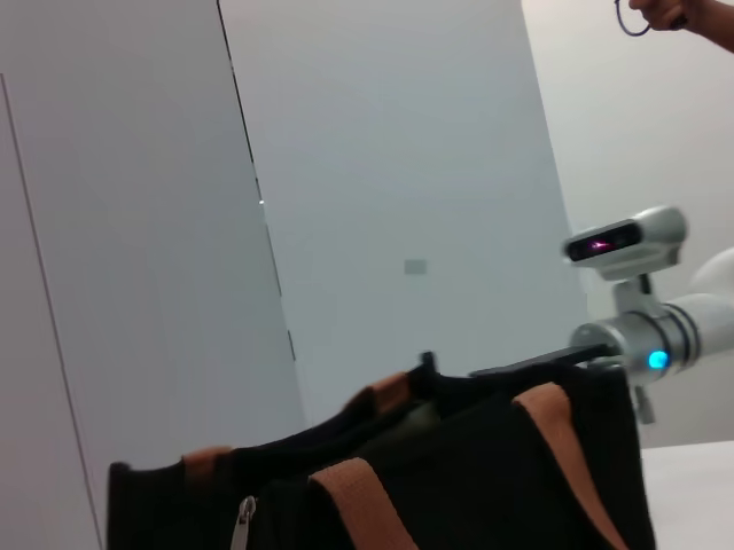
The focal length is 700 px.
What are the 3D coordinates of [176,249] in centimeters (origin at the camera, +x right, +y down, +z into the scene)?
(-20.4, -3.2, 77.8)

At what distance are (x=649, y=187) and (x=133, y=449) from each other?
3.433ft

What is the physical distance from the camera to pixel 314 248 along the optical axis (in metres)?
0.976

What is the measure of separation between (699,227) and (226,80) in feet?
2.897

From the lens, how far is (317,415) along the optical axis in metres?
0.989

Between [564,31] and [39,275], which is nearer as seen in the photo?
[39,275]

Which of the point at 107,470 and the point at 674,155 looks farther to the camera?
the point at 674,155

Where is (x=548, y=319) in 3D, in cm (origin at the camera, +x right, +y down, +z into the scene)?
(25.0, 5.4, 92.6)

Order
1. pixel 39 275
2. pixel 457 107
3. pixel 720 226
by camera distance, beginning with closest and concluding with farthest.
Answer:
pixel 39 275, pixel 457 107, pixel 720 226

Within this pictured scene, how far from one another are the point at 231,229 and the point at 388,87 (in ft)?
0.947

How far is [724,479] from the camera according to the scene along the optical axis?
29.06 inches

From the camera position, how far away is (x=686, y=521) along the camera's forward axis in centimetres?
66.1

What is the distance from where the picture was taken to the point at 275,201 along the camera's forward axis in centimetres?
98.0

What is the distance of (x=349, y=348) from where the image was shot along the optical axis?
97.8 cm

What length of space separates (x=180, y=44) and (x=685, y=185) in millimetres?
928

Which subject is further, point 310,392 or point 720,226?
point 720,226

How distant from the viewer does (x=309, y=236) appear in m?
0.977

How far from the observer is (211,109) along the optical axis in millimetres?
908

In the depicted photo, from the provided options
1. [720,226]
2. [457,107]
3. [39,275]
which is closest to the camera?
[39,275]

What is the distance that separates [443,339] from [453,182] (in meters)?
0.214

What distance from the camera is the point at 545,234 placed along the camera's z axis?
92.4cm

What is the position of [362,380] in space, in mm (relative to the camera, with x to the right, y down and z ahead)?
(5, 144, 978)

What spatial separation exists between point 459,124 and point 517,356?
0.322m
